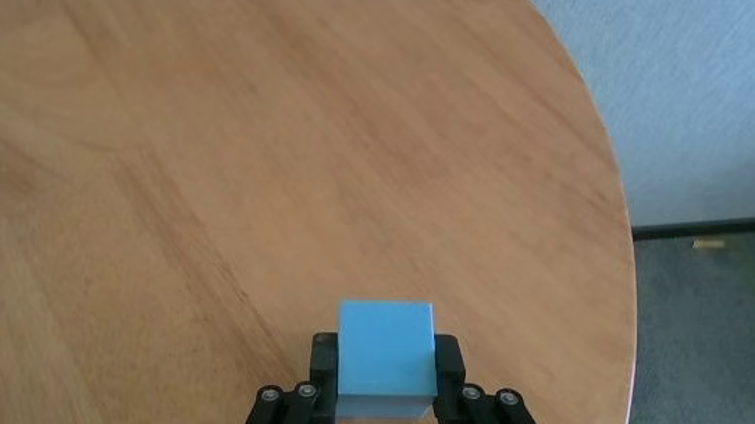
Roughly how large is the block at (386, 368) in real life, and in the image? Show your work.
True span ≈ 3.6 cm
Endpoints: (386, 417), (388, 302)
Span in pixels = √((388 - 386)² + (417 - 302)²) = 115 px
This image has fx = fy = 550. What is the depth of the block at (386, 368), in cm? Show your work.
Depth = focal length × true span / span in pixels = 550 × 3.6 / 115 = 17.2 cm
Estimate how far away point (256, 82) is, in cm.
26.7
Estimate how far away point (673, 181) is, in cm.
94.1
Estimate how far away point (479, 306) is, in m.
0.210
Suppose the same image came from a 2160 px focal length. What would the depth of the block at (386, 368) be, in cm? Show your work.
Depth = focal length × true span / span in pixels = 2160 × 3.6 / 115 = 67.6 cm
